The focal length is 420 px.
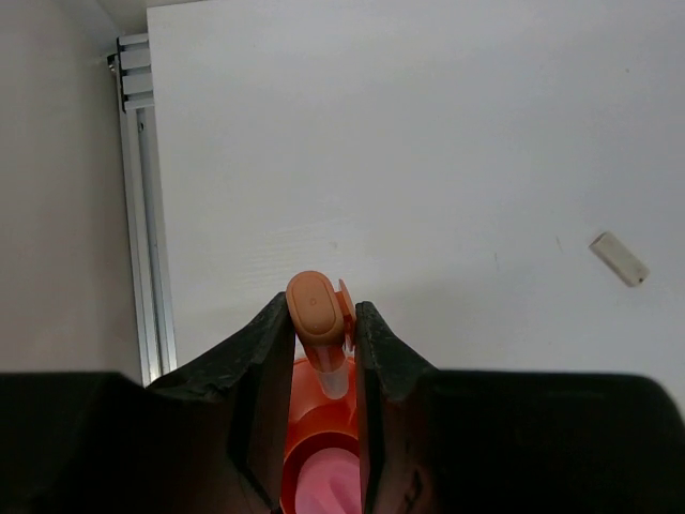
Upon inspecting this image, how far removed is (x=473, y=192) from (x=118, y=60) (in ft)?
1.317

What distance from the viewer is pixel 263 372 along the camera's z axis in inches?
3.50

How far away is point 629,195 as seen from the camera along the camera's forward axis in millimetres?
411

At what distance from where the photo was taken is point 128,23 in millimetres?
448

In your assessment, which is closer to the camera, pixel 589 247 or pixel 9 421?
pixel 9 421

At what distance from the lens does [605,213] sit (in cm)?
40.7

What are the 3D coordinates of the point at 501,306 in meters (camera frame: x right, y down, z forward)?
(0.147, 0.043, 0.388)

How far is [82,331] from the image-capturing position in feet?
1.228

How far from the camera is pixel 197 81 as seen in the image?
0.423m

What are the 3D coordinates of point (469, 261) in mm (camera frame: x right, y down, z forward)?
(119, 1, 395)

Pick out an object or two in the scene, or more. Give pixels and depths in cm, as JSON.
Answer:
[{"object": "aluminium rail", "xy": [146, 213], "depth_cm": 41.9}, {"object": "low orange-red tub", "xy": [307, 413], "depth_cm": 25.5}]

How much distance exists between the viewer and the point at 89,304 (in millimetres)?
387

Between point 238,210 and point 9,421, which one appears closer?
point 9,421

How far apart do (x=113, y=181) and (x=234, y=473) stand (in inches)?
17.33

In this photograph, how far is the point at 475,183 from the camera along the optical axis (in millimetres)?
410

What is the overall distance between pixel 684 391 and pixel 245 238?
0.425 metres

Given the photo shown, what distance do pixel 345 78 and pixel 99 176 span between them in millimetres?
268

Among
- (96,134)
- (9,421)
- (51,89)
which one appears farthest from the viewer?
(96,134)
